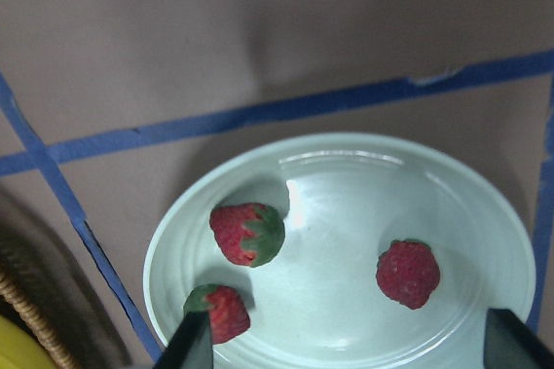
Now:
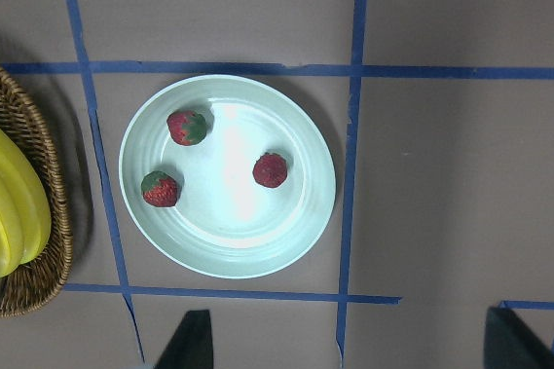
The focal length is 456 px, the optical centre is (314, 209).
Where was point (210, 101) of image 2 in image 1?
[281, 175]
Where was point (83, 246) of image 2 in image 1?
out of view
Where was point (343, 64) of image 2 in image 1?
[538, 51]
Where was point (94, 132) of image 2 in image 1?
[94, 251]
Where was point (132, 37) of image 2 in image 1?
[109, 88]
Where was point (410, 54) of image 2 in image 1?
out of view
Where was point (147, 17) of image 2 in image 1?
[125, 43]
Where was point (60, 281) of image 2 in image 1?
out of view
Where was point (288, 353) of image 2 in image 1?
out of view
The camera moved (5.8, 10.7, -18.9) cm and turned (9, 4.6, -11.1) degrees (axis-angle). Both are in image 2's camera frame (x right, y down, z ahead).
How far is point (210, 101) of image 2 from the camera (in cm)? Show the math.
Same point in image 1: (281, 175)
Lens distortion: small
Corrected for the turn = (281, 175) rotated by (-9, -4.6, 11.1) degrees = (244, 237)
Parallax in y = 237 - 101 = 136 px
Pixels from centre = 237 - 209 = 28 px
Depth = (focal length * move down - pixels from centre * move ahead) / parallax = (456 * 10.7 - 28 * (-18.9)) / 136 = (4879.2 - (-529.2)) / 136 = 5408.4 / 136 = 39.8 cm
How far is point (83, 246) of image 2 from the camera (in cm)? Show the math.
Same point in image 1: out of view, so can't triangulate
Estimated depth: about 47.7 cm
